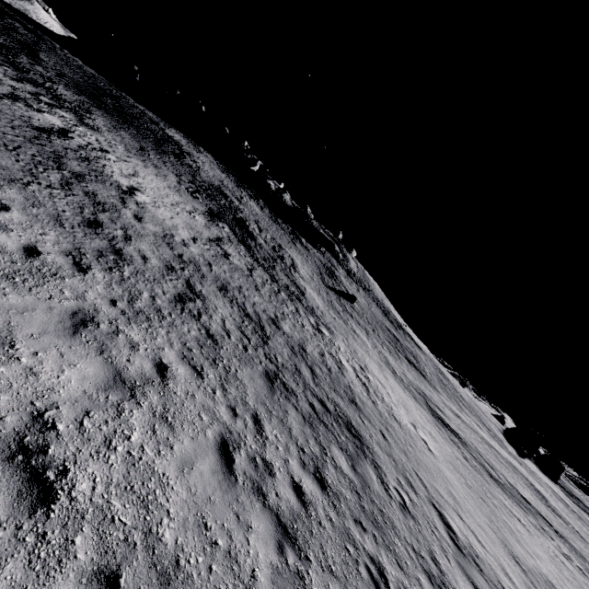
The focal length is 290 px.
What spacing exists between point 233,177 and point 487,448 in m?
52.9

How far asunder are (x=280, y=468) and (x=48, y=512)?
4.45 m

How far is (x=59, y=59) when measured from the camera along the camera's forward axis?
106 feet

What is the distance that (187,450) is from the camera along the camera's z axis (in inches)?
211

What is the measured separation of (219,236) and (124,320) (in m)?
16.1

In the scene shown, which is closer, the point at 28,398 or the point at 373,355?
the point at 28,398

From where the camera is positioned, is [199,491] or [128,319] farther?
[128,319]

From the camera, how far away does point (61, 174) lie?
38.7 ft

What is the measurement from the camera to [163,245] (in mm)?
13547

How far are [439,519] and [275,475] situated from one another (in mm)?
7807

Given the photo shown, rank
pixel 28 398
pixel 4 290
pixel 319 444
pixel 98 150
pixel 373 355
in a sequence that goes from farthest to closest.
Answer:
pixel 373 355 > pixel 98 150 > pixel 319 444 > pixel 4 290 > pixel 28 398

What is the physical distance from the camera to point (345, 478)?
8.31m

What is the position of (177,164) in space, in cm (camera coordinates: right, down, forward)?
(-1248, -1385, 3133)

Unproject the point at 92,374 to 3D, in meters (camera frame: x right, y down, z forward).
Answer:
(-3.62, 1.43, 5.28)

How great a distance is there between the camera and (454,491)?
1404 centimetres

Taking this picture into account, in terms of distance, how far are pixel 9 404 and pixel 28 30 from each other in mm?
49781

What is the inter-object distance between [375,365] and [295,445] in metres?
19.3

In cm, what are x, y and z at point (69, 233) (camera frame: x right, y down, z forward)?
(-669, -182, 875)

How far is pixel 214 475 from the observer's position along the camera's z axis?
210 inches

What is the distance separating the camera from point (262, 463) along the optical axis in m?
6.47

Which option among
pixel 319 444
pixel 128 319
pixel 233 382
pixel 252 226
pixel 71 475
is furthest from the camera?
pixel 252 226

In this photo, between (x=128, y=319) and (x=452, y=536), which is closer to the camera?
(x=128, y=319)

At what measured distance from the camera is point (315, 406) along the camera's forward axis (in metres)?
10.8
